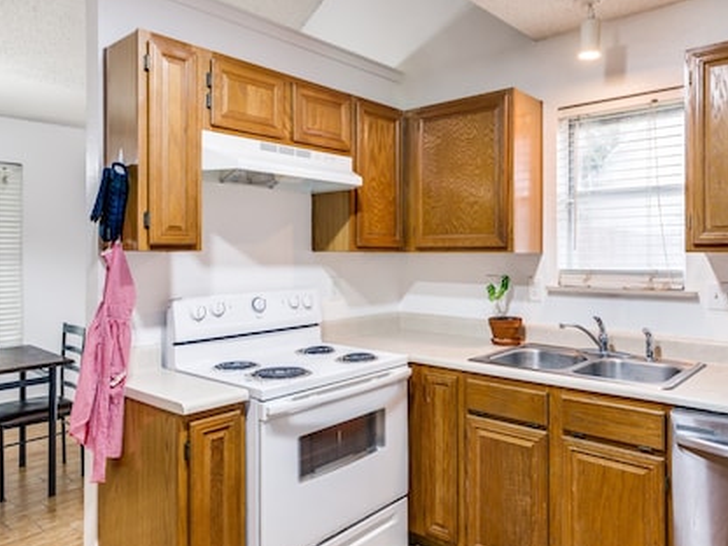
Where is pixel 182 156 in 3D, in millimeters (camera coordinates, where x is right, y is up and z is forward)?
(-665, 438, 2175)

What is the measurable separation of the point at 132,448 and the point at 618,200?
7.58 feet

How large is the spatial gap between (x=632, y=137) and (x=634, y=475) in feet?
5.03

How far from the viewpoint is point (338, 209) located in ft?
9.66

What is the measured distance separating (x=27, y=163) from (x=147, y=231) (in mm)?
3762

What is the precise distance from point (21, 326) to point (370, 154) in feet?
12.7

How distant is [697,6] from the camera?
2258mm

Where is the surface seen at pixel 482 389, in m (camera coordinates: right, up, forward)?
(0.51, -0.49, 2.35)

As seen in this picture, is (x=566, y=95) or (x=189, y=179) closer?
(x=189, y=179)

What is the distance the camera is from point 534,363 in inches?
105

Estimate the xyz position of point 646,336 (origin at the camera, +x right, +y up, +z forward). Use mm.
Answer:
(1252, -284, 2359)

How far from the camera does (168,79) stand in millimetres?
2133

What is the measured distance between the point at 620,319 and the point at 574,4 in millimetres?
1474

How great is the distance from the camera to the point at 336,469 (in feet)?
7.41

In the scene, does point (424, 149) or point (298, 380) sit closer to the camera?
point (298, 380)

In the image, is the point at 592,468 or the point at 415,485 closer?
the point at 592,468

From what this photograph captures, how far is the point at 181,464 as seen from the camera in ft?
6.24

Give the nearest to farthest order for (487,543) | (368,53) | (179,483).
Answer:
(179,483), (487,543), (368,53)

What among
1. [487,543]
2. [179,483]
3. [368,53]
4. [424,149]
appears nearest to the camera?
[179,483]

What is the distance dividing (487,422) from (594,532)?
1.84ft

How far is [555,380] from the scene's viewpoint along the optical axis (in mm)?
2098

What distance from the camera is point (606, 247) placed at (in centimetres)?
264

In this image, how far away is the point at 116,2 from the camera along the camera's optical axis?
2276 millimetres
